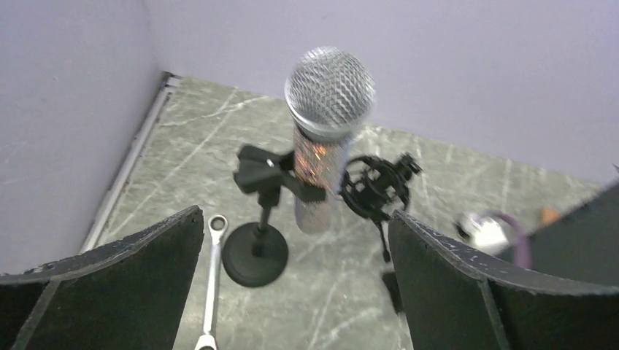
Suppose the frame were flipped horizontally; would the microphone seen at (329, 91) then be leftward of the spanner seen at (217, 222)?

yes

If a tool sweeps the microphone seen at (329, 91) leftward in the camera image, does the microphone seen at (329, 91) get closer to the spanner seen at (217, 222)?

yes

Pulling a blind down over this picture from the top, which disappears first: the spanner seen at (217, 222) or the microphone seen at (329, 91)?

the microphone

If the robot must leave behind whichever item appears nearer the top of the photo, which of the spanner seen at (217, 222) or the microphone seen at (329, 91) does it take?

the spanner

